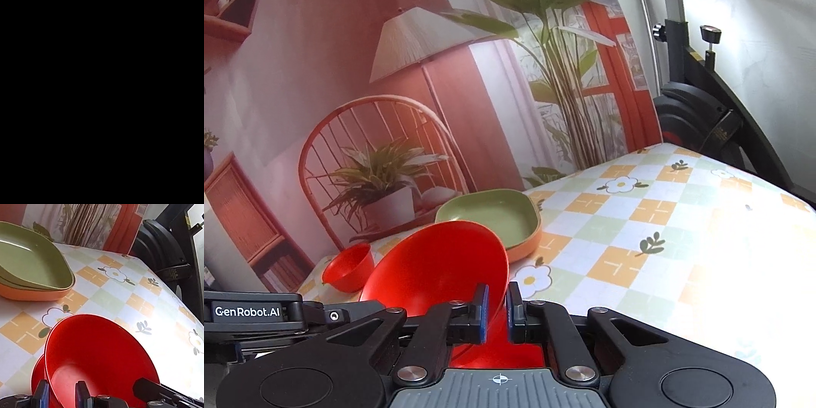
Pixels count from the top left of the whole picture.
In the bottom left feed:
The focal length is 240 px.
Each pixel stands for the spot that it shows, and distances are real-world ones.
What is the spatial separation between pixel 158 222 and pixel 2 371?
817 mm

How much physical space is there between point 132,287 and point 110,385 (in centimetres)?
33.1

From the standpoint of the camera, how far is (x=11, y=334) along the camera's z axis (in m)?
0.289

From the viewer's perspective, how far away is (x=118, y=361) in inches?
9.00

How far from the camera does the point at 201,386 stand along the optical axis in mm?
384

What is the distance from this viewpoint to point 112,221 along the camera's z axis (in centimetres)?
74.6

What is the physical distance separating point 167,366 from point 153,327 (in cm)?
9.0

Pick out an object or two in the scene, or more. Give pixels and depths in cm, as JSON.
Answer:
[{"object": "orange plate", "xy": [27, 296], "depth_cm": 32.8}, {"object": "black exercise bike", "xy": [189, 245], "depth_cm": 80.2}, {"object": "large red bowl", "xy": [98, 355], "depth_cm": 22.9}]

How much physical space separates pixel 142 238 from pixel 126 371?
78.3 centimetres

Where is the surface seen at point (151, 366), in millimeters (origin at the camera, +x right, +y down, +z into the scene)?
(47, 54, 216)

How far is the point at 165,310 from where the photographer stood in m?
0.524

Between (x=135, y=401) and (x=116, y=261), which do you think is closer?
(x=135, y=401)

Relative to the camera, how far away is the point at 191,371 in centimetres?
40.0

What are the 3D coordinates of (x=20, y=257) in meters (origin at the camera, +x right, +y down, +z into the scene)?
(-0.134, -0.084, 0.384)

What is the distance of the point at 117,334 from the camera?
22.7 centimetres

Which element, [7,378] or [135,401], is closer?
[135,401]

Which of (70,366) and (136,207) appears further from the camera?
(136,207)

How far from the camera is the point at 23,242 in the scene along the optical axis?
0.405 metres
